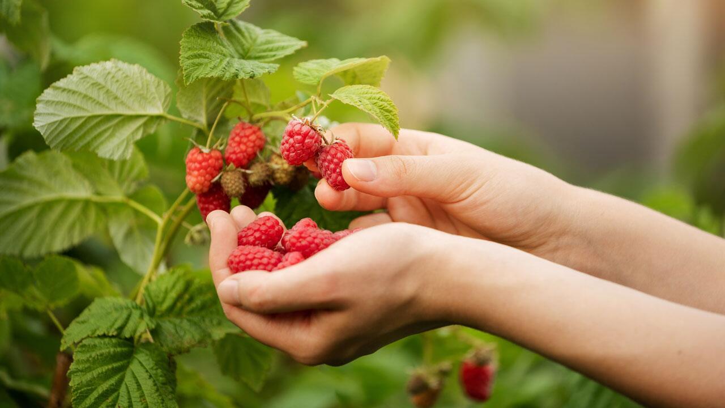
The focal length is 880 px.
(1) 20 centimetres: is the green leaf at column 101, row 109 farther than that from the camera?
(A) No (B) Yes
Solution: B
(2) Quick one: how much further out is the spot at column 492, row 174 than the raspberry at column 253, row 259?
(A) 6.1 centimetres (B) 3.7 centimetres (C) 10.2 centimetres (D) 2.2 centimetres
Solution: A
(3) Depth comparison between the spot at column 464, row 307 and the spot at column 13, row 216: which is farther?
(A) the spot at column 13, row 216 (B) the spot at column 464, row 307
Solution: A
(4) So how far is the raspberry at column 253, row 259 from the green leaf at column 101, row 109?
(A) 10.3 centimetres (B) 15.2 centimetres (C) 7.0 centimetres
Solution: A
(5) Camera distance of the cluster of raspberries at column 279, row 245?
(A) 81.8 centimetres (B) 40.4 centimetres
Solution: B
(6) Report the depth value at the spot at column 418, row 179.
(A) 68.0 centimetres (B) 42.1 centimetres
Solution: B
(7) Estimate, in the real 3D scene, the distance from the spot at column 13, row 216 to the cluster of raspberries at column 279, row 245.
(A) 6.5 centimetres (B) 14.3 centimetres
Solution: B
